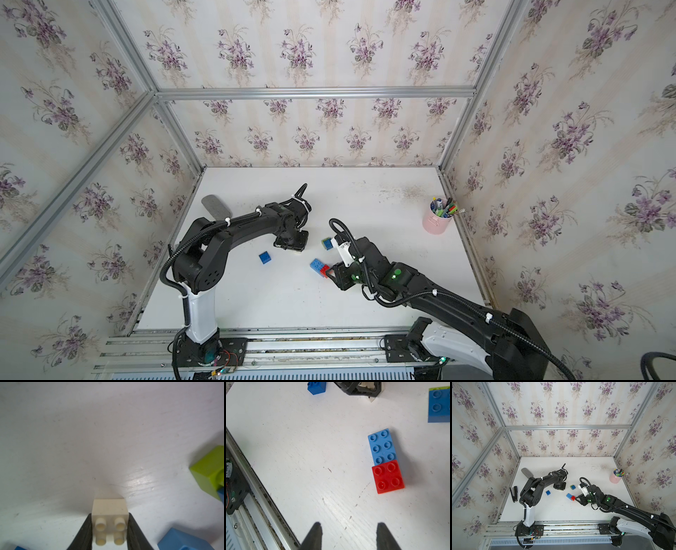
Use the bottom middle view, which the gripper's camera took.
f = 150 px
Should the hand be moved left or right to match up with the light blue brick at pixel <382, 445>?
Right.

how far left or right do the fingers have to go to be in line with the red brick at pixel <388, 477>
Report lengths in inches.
Right by 2.0in.

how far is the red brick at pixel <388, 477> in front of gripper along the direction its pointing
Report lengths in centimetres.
~8.5cm.

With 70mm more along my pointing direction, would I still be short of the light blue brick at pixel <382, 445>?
Yes.

